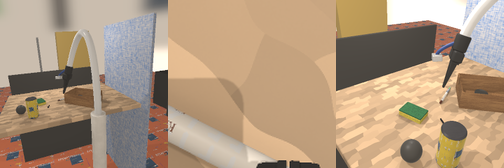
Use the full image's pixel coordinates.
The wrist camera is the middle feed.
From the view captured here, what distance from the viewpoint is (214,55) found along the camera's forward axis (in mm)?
160

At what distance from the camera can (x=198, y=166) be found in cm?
16.7

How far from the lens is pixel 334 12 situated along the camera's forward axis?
150 millimetres

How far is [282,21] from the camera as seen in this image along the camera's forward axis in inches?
6.06

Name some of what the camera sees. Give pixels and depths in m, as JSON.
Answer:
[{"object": "pen", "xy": [243, 160], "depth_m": 0.153}]

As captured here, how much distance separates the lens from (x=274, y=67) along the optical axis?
6.17 inches

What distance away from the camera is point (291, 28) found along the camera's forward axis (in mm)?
154

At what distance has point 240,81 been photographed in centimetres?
16.0
